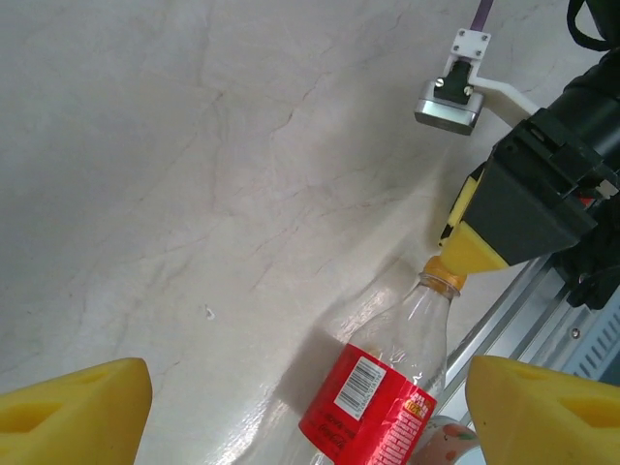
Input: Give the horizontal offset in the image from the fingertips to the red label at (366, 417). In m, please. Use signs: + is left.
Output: -0.036
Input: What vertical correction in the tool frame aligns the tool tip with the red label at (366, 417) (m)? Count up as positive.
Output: -0.123
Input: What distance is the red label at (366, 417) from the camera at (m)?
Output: 0.224
